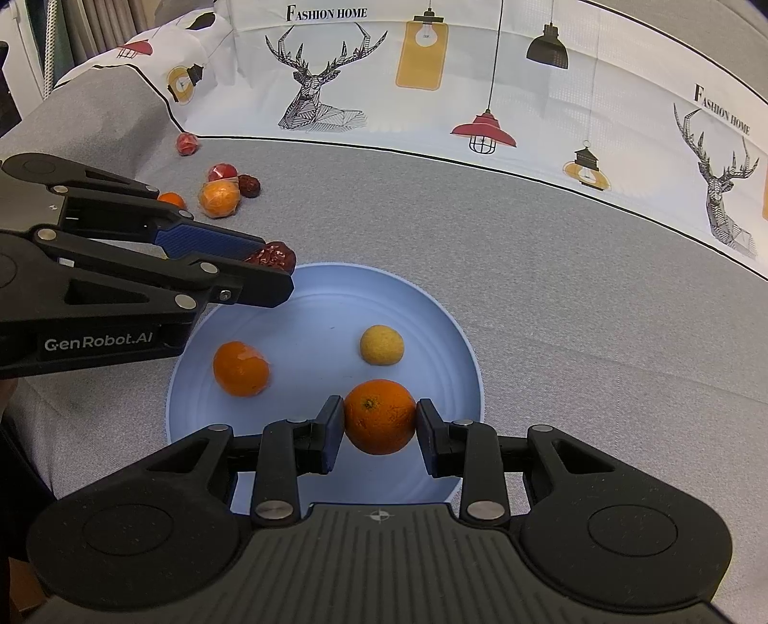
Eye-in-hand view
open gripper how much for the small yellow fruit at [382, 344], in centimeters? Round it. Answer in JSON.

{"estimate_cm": 3}

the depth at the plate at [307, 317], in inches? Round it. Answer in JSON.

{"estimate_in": 10}

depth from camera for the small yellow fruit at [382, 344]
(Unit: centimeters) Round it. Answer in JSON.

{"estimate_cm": 23}

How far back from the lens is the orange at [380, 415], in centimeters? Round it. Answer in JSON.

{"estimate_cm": 14}

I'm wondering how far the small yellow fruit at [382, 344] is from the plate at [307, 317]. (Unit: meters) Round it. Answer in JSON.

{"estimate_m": 0.07}

